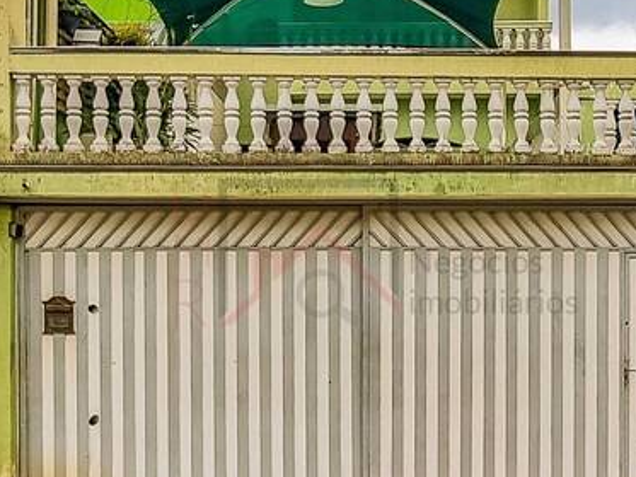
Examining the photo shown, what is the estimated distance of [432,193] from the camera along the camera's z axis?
7600 mm

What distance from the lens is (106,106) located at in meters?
7.80

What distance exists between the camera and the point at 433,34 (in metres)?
9.40

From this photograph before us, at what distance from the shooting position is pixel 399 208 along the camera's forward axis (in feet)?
25.7

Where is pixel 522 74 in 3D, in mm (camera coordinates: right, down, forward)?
(1541, -1240, 7671)

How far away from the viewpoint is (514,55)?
7.65 metres

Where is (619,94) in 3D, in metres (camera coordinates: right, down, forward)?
(2.31, -1.10, 7.74)

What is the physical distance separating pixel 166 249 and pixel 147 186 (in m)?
0.54

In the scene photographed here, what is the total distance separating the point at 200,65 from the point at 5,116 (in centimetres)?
149

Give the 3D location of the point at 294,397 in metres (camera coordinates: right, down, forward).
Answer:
(-0.18, 1.21, 7.83)

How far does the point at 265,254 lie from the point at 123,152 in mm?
1295

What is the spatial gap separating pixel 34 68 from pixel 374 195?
8.89ft

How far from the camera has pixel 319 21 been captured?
933 centimetres

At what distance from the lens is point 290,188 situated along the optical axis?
762 cm

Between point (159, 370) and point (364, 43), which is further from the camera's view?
point (364, 43)

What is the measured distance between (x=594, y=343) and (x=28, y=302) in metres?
4.32

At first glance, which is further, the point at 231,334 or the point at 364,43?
the point at 364,43

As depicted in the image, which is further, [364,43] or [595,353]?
[364,43]

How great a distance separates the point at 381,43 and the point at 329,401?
3.55 meters

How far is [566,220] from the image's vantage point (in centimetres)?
780

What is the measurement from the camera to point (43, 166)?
7.67 meters
